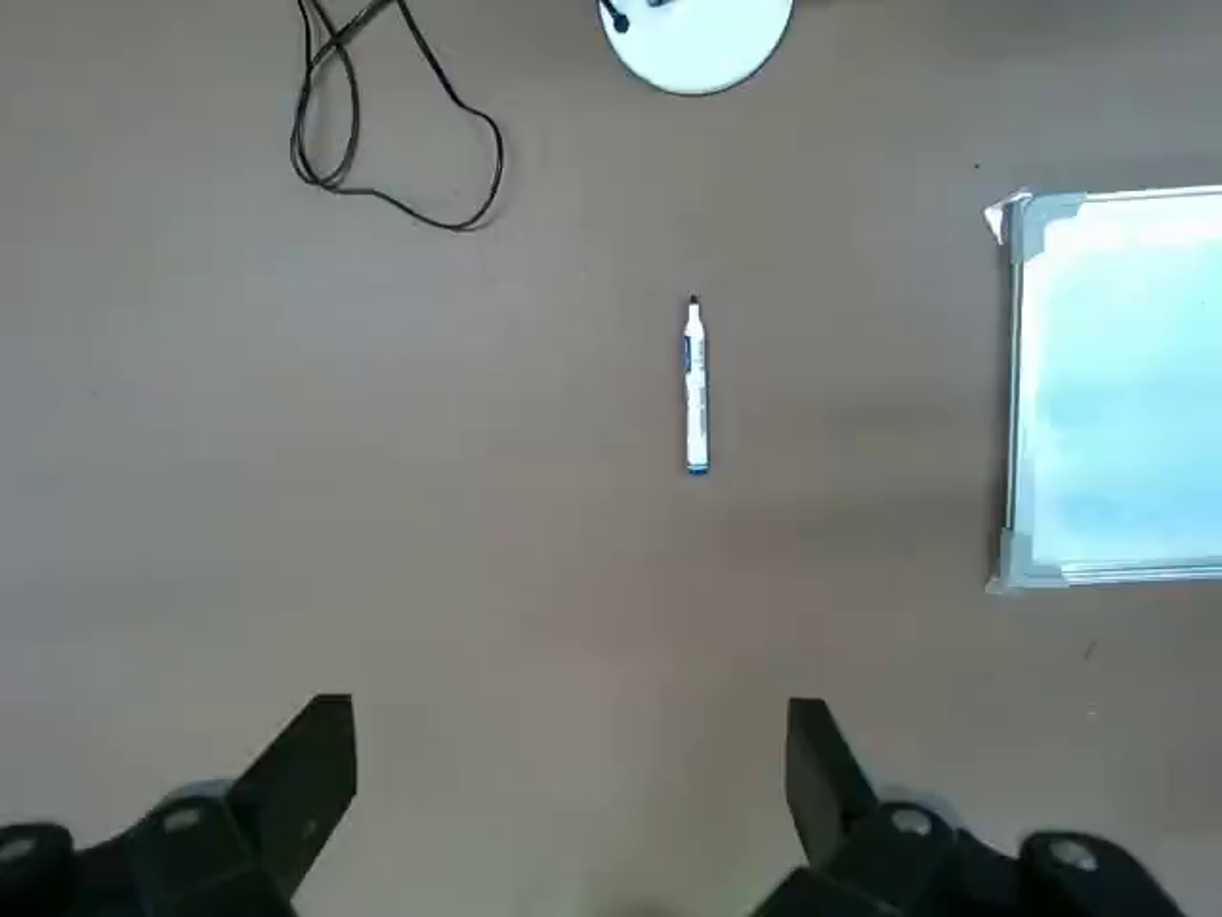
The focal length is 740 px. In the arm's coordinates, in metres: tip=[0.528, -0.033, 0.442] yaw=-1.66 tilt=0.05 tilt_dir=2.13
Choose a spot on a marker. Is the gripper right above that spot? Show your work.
Marker: at (695, 394)
Where the gripper would land: (634, 447)
Gap right in the image: about 0.047 m
Gap up in the image: about 0.042 m
Image right, in the arm's axes = (cos(yaw), sin(yaw)) = (cos(-1.66), sin(-1.66)) = (-0.089, -0.996)
Image up, in the arm's axes = (-sin(yaw), cos(yaw)) = (0.996, -0.089)
Move = gap right * image right + gap up * image up = 0.047 * (-0.089, -0.996) + 0.042 * (0.996, -0.089) = (0.038, -0.051) m
New position = tip + move = (0.528, -0.033) + (0.038, -0.051) = (0.566, -0.084) m
Length of the move = sqrt(0.038^2 + (-0.051)^2) = 0.064 m
Lined up (within 0.02 m)? 0.064 >= 0.02, so no
